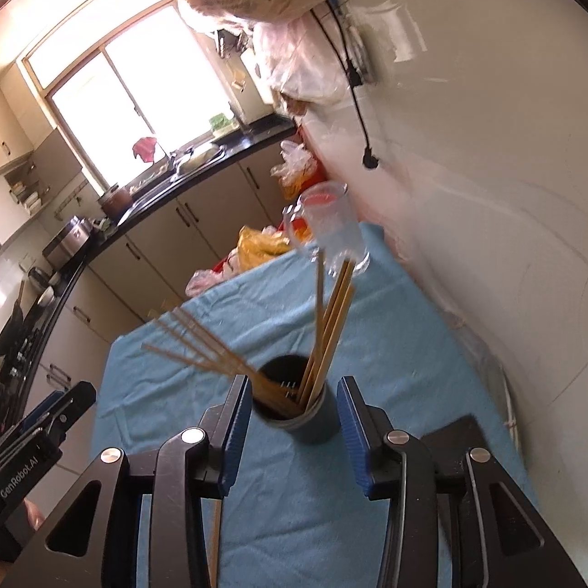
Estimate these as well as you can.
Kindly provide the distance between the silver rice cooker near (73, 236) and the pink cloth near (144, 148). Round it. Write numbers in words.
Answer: Sixty-eight centimetres
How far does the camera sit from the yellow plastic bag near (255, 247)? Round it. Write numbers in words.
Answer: Eighty-five centimetres
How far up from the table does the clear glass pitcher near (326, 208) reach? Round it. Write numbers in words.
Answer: Fifteen centimetres
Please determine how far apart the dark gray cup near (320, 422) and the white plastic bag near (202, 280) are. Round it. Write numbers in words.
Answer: Eighty-one centimetres
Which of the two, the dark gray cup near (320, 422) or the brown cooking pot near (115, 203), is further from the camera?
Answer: The brown cooking pot
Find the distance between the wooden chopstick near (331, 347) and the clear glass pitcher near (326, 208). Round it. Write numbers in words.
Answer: Twenty-three centimetres
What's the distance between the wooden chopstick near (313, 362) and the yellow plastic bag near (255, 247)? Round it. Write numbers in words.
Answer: Sixty-five centimetres
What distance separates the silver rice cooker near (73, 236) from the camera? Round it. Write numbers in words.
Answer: One hundred twenty-four centimetres
